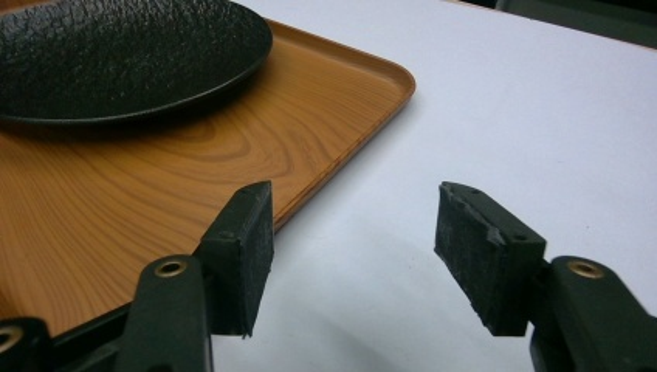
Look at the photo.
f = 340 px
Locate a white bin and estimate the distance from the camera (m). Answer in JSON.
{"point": null, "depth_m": null}
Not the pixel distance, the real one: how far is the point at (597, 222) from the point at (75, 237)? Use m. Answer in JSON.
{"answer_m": 0.261}
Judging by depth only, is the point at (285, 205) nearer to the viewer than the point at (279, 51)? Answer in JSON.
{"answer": true}
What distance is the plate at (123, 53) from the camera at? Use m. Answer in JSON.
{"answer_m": 0.259}
